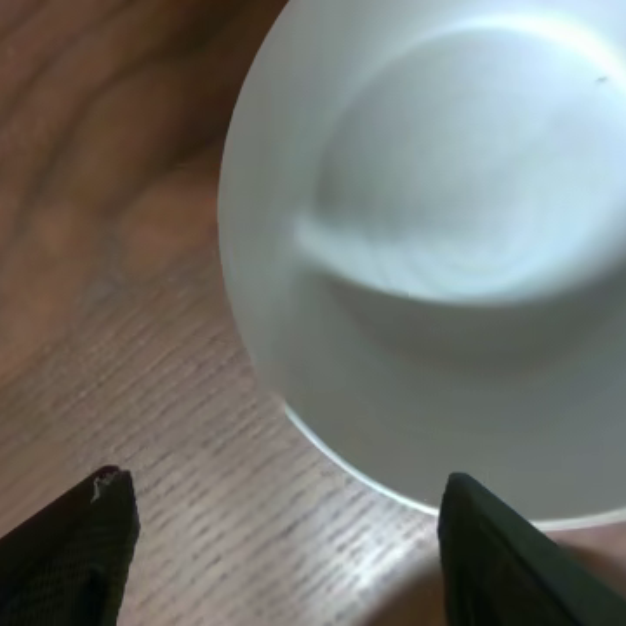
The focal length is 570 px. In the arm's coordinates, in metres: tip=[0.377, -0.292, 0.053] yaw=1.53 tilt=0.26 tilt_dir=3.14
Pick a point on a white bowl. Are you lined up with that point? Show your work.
White bowl: at (494, 246)
Going straight down, the gripper lands at: (283, 400)
Gap right in the picture ≈ 0.054 m
Gap up in the picture ≈ 0.043 m
Picture right, in the arm's axes = (cos(yaw), sin(yaw)) = (cos(1.53), sin(1.53)) = (0.041, 0.999)
Picture up, in the arm's axes = (-sin(yaw), cos(yaw)) = (-0.999, 0.041)
Move = gap right × picture right + gap up × picture up = 0.054 × (0.041, 0.999) + 0.043 × (-0.999, 0.041) = (-0.041, 0.056) m
Target = tip + move = (0.377, -0.292) + (-0.041, 0.056) = (0.336, -0.236) m
Length of the move = √((-0.041)² + 0.056²) = 0.069 m
Lined up (within 0.02 m)? 0.069 ≥ 0.02, so no
